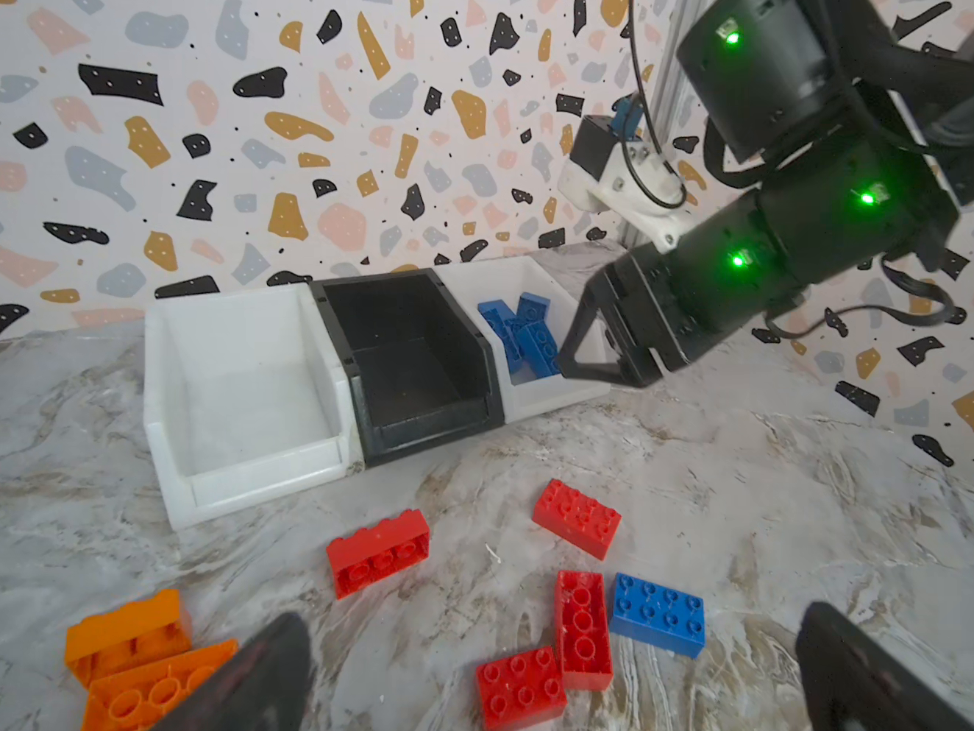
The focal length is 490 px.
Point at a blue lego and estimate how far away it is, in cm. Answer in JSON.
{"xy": [657, 616], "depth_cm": 33.7}
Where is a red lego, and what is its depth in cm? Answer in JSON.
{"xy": [382, 548], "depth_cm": 32.6}
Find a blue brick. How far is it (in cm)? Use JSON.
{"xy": [534, 303], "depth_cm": 52.9}
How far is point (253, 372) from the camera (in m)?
0.463
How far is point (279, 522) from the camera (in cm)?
36.0
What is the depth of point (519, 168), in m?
0.714
